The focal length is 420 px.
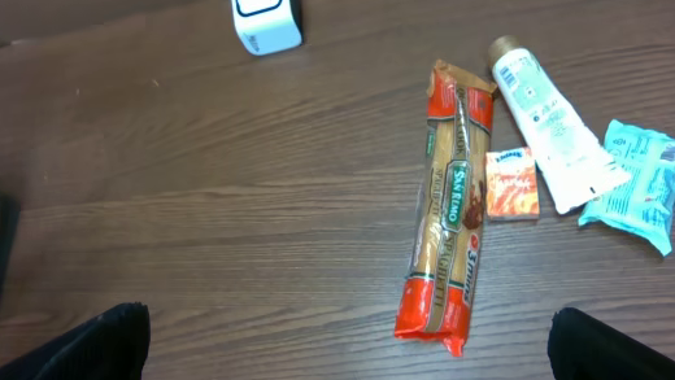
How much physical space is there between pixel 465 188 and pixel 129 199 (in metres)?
0.49

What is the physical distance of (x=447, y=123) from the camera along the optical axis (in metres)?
0.47

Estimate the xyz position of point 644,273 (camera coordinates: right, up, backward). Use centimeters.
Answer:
(30.2, -8.2, -40.5)

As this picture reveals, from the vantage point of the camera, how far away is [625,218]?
0.40 metres

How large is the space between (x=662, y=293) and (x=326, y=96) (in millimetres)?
447

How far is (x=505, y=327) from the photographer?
428 mm

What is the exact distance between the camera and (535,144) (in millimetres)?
456

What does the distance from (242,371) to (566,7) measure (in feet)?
1.99

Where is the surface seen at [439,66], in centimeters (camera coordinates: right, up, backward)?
(11.8, 14.3, -47.7)

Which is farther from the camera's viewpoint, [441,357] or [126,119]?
[126,119]

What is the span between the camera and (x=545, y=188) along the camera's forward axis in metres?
0.46

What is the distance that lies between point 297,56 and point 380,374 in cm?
45.2

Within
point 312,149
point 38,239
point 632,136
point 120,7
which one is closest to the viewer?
point 632,136

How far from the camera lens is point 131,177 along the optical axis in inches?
25.76

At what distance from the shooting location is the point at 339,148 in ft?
1.83

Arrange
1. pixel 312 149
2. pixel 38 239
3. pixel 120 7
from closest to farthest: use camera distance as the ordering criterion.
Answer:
1. pixel 312 149
2. pixel 38 239
3. pixel 120 7

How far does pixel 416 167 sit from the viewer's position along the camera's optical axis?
0.52 m

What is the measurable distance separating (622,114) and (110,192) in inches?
27.76

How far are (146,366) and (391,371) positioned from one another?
1.022 feet

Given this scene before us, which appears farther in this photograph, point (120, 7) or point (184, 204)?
point (120, 7)

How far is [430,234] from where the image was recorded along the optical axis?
16.44 inches

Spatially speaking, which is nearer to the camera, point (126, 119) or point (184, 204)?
point (184, 204)

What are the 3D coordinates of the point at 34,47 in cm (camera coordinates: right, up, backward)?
(-61.9, 29.2, -85.9)
